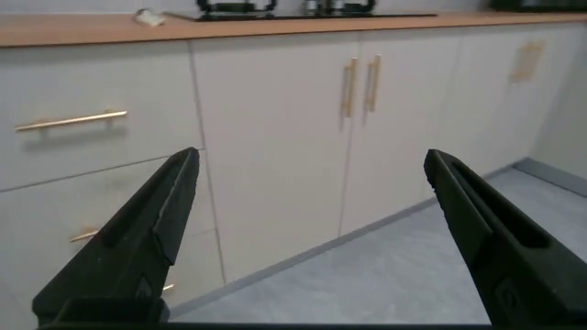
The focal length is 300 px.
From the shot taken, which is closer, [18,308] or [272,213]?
[18,308]

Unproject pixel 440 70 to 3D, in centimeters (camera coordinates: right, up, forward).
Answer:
(46.9, 29.9, 93.6)

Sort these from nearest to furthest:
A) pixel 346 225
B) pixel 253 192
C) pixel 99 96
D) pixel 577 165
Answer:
pixel 99 96
pixel 253 192
pixel 346 225
pixel 577 165

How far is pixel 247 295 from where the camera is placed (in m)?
0.94

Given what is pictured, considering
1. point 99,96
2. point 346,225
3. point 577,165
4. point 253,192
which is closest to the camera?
point 99,96

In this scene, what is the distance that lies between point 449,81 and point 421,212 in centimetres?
57.9

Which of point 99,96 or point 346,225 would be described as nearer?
point 99,96

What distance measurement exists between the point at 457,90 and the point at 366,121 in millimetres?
417

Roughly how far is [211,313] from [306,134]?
1.990ft

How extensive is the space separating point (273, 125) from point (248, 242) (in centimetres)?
35.9

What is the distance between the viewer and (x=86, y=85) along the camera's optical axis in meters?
0.49

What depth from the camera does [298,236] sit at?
973 mm

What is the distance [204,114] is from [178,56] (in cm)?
12.1

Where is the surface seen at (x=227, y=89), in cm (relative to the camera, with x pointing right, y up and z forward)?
(-13.1, 15.5, 61.3)

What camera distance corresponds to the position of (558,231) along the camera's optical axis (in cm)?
129.6

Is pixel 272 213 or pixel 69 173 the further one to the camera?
pixel 272 213

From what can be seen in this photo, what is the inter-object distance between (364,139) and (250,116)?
1.291 feet

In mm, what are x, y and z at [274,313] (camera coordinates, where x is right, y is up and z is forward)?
(-50, -451, 907)

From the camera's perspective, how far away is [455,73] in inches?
38.77

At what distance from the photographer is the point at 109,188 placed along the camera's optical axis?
58.3cm

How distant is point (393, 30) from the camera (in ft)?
2.47

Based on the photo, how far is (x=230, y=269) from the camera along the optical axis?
0.88 meters

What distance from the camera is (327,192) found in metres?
0.95
